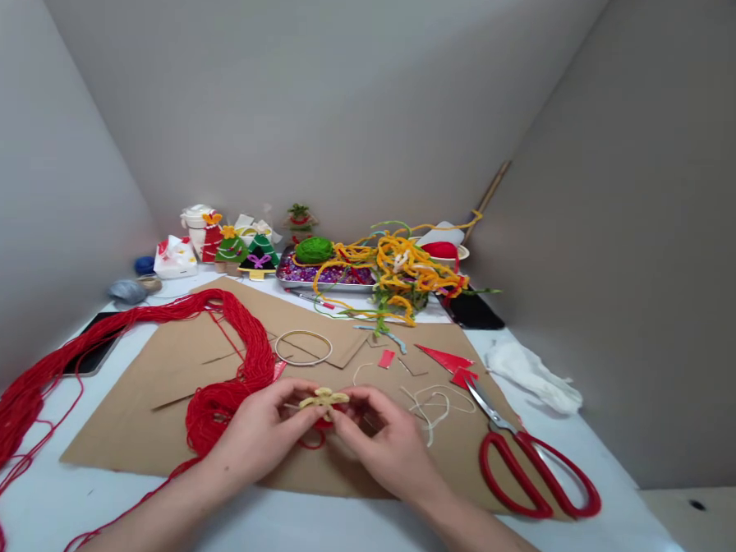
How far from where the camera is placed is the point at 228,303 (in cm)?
43.1

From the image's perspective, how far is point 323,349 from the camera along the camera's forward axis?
404 millimetres

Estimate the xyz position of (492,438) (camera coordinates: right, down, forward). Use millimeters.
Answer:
(137, 252, 352)

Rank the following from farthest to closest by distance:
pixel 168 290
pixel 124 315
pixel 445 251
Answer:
1. pixel 445 251
2. pixel 168 290
3. pixel 124 315

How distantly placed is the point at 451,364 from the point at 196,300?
1.517 ft

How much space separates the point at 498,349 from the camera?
494 millimetres

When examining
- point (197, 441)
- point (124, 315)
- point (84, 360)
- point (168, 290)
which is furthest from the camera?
point (168, 290)

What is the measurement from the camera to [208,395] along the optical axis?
0.904 ft

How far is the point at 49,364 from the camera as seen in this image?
256mm

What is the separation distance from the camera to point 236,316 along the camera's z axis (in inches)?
16.14

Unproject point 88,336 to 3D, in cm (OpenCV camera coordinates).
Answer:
(-44.4, 13.2, 30.2)

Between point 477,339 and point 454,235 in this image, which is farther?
point 454,235

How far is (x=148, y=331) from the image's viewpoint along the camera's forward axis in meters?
0.365

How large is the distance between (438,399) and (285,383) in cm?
22.8

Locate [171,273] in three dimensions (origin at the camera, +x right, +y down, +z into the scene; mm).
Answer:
(-440, -8, 486)

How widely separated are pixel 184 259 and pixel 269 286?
0.221 m

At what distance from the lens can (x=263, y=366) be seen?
0.340 m

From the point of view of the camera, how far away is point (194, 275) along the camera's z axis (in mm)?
526

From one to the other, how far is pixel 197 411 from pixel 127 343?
22.3 cm

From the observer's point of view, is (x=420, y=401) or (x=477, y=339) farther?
(x=477, y=339)

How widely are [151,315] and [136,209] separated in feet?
1.079

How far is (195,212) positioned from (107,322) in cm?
34.6

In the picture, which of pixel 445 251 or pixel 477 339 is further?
pixel 445 251
